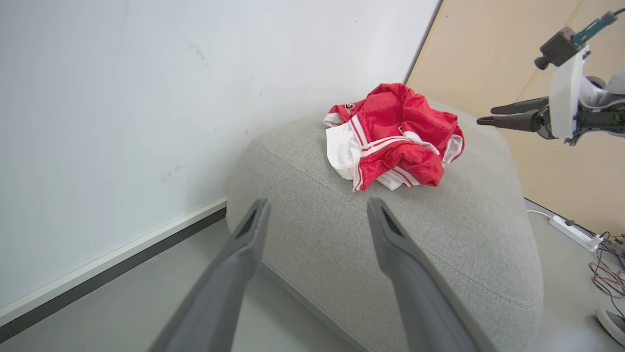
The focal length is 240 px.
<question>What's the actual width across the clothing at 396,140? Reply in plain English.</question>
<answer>I'd estimate 23.9 cm.</answer>
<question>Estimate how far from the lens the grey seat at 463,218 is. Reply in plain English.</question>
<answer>It's roughly 35.8 cm from the lens.</answer>
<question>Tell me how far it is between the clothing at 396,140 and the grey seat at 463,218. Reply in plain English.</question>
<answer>Best guess: 15.9 cm.</answer>
